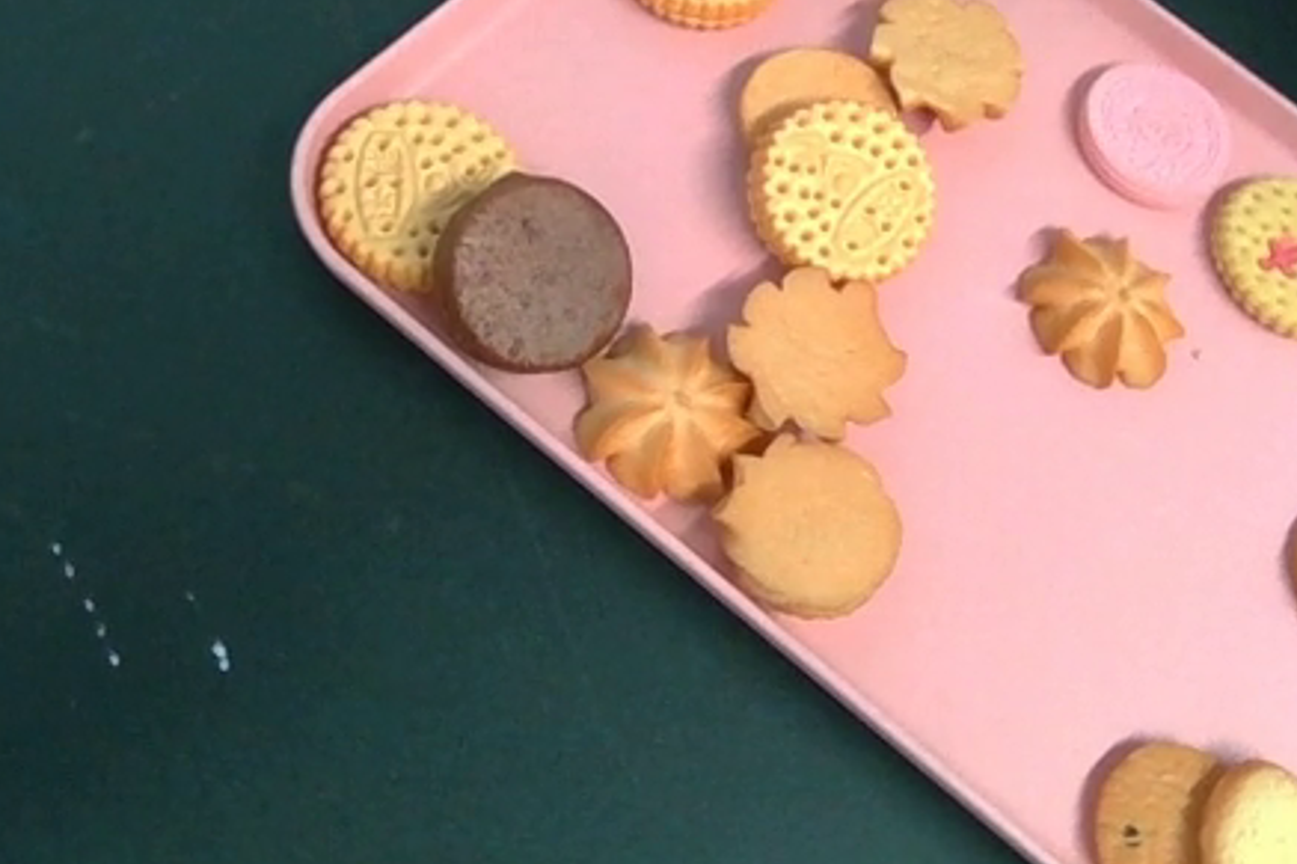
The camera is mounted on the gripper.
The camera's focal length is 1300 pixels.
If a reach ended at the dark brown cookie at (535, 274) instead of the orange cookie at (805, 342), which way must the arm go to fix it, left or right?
Right
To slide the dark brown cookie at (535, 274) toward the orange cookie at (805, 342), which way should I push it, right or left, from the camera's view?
Right
